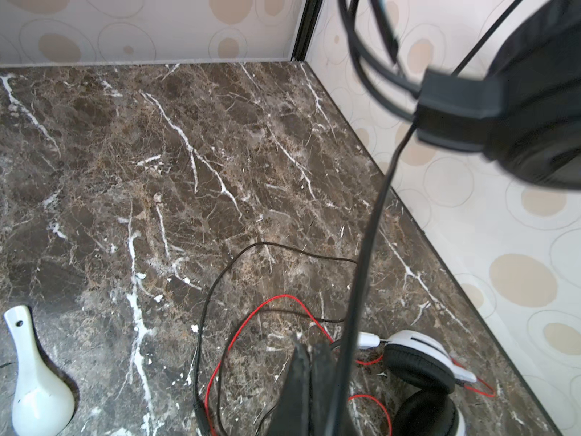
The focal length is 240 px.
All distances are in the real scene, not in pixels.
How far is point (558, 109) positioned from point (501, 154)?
31 mm

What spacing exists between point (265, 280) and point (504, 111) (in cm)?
35.8

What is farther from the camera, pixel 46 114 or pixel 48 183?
pixel 46 114

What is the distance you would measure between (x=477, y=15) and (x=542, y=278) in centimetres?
44.6

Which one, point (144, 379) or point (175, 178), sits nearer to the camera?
point (144, 379)

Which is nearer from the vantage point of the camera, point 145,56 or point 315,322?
point 315,322

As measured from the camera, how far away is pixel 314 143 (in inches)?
22.54

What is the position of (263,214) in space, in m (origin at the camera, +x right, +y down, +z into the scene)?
(-0.047, -0.006, 0.453)

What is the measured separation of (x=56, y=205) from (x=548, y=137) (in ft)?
1.692

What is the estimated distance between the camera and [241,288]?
38.7cm

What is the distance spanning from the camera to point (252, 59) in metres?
0.707

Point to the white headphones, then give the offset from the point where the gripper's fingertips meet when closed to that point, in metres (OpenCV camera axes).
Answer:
(422, 345), offset (0.178, 0.118, 0.235)

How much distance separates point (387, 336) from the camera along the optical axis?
1.366 feet

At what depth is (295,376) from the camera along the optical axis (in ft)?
0.244

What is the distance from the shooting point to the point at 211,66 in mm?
585

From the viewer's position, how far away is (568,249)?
36.6 centimetres

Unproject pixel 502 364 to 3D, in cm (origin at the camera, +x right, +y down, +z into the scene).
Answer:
(42.2, 27.4, 45.3)

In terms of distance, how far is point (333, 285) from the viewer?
16.96 inches
